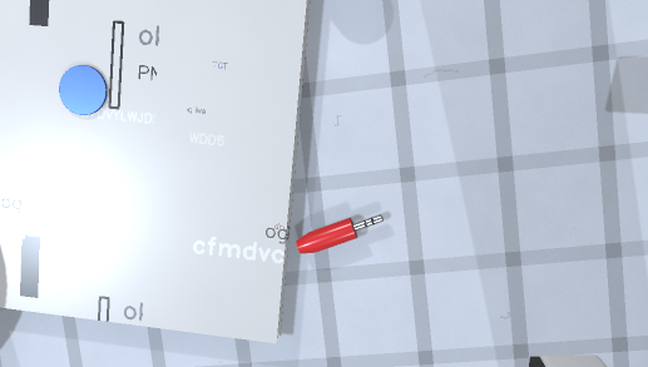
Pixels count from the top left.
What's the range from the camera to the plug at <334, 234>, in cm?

37.5 centimetres

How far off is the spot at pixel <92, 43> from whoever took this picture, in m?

0.376 metres

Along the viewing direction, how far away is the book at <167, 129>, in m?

0.377 metres

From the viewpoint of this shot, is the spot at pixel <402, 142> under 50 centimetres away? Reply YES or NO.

YES

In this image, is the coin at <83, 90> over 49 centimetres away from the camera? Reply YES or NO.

NO

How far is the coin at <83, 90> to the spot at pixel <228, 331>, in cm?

13.1 centimetres

